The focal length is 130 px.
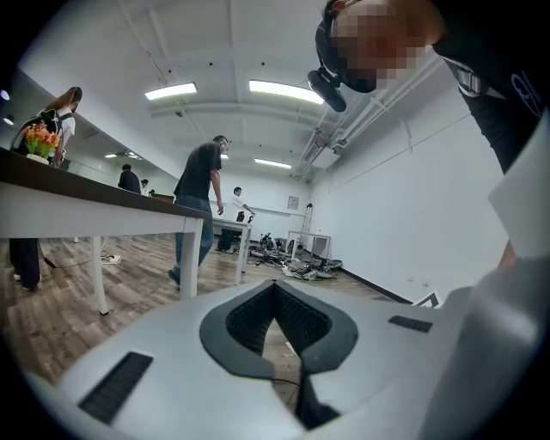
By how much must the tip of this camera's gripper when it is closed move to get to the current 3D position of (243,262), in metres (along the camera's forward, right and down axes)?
(1.715, -0.442, 0.601)

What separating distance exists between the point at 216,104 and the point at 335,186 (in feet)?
12.338

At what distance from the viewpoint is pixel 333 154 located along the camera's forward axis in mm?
2917

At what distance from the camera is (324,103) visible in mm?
2129

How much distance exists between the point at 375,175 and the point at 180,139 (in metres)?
5.929

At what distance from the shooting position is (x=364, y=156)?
2257 mm

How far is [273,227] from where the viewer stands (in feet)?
17.200

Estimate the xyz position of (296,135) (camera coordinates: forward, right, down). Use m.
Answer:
(3.253, 0.668, -2.333)

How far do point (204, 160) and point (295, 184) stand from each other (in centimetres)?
462.6

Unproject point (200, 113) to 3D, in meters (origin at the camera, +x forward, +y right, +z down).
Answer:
(2.473, -1.823, -2.654)

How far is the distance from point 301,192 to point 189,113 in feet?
15.537

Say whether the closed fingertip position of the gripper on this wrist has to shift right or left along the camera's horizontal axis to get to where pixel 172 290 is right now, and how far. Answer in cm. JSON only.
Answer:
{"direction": "left", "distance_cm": 93.2}

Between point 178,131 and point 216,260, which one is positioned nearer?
point 216,260

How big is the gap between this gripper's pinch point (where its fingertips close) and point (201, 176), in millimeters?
1246

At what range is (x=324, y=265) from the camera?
2.545 metres

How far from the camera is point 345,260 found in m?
2.506

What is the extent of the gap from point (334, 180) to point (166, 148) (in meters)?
5.647

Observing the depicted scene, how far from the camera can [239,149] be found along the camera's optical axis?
4.068 metres

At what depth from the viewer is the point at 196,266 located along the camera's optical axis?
0.427 m

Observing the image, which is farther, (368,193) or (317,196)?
(317,196)

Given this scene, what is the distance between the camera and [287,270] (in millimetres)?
2086

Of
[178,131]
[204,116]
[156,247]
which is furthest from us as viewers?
[178,131]

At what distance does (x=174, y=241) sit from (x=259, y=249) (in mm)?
2195

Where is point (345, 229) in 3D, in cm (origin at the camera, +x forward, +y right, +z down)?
(272.5, 163.6, 24.8)

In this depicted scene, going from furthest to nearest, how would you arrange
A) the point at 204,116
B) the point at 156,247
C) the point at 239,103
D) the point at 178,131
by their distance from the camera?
the point at 178,131 > the point at 204,116 > the point at 239,103 > the point at 156,247

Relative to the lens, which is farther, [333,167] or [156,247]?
[333,167]

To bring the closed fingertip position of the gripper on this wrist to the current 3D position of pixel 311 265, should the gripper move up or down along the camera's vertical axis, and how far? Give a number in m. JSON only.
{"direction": "down", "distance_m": 0.833}
